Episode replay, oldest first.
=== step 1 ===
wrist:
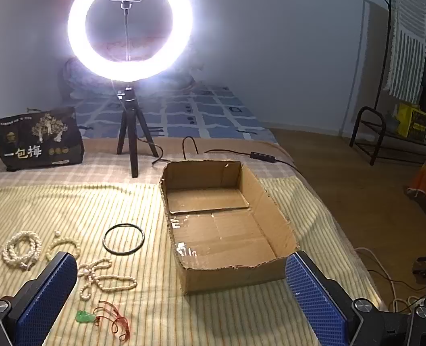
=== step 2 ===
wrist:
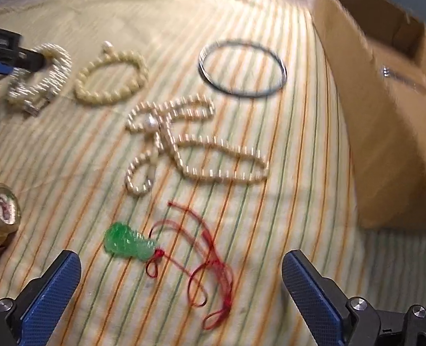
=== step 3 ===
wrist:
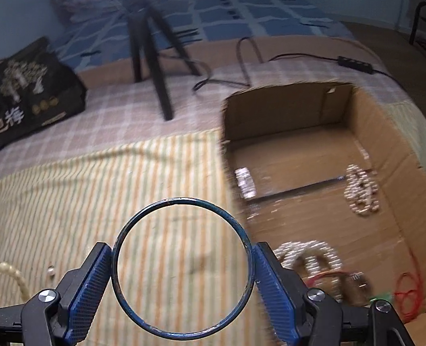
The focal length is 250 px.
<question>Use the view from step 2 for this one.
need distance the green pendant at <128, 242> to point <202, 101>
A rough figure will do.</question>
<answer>0.1 m.</answer>
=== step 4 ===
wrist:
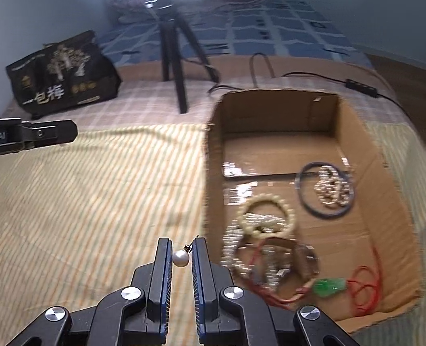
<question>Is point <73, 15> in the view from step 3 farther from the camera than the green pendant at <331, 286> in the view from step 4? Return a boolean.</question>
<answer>True</answer>
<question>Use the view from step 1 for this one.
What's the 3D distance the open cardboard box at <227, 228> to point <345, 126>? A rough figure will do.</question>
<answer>2.1 m.</answer>
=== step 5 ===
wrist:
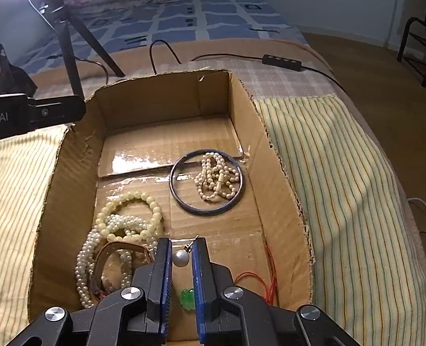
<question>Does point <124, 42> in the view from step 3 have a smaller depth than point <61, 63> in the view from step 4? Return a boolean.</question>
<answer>False</answer>
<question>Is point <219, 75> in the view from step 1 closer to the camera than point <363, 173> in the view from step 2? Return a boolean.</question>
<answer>False</answer>
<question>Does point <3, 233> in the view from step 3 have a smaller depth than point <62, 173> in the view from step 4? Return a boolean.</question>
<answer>True</answer>
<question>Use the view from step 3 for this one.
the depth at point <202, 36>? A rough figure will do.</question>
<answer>0.5 m.</answer>
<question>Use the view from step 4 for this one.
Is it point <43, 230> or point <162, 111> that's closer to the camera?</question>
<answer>Point <43, 230>.</answer>
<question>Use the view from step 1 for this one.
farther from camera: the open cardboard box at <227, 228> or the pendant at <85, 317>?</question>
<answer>The open cardboard box.</answer>
